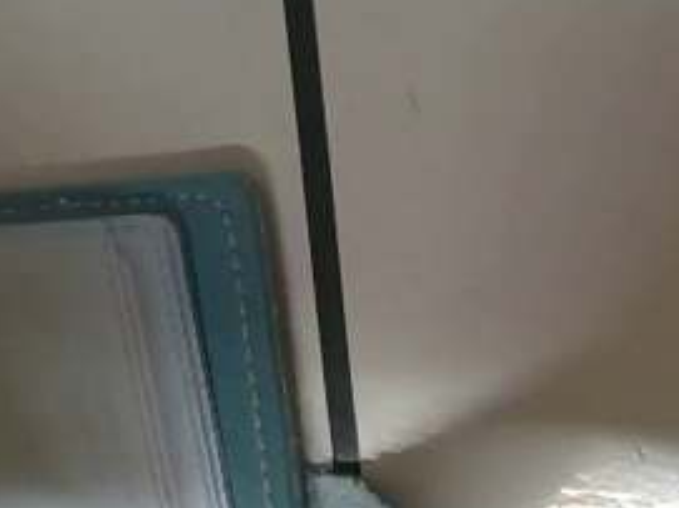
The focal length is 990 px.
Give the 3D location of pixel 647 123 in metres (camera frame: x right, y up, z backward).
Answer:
(0.032, 0.014, -0.103)

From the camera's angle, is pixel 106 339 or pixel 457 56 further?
pixel 106 339

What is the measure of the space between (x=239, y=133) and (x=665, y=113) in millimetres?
51

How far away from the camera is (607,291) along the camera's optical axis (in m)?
0.109

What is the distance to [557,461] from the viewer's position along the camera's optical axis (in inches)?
4.57

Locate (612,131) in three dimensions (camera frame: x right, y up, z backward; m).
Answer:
(0.029, 0.013, -0.104)

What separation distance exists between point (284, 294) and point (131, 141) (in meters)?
0.028

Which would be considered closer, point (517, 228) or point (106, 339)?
point (517, 228)

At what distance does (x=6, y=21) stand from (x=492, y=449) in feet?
0.278

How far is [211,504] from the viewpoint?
0.135 metres

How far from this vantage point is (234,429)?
13.1 cm

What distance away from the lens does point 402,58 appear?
112 mm

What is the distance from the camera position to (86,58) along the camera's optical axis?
0.428 ft

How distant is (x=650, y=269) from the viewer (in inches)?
4.18

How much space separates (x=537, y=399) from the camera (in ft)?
0.378

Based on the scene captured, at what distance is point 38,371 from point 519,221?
74mm

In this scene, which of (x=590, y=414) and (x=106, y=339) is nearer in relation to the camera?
(x=590, y=414)

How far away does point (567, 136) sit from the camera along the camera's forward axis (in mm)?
107

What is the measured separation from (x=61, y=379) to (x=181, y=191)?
35mm

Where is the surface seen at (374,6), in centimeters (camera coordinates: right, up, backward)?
(0.4, 2.8, -11.2)

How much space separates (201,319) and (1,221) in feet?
0.114
